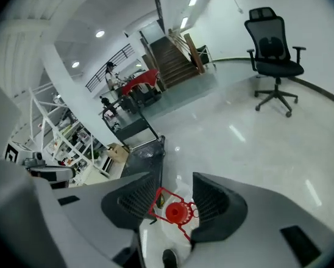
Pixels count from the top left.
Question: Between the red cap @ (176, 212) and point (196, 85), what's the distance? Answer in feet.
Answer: 6.8 feet

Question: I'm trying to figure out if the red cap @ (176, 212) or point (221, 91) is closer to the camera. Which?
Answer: the red cap @ (176, 212)

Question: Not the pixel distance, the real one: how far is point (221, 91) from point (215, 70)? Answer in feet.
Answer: 5.0 feet

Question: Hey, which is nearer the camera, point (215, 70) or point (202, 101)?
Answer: point (202, 101)

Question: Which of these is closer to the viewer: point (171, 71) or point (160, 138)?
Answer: point (160, 138)

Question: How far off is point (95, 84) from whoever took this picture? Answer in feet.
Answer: 19.1 feet

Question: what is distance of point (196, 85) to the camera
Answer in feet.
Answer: 5.7 feet

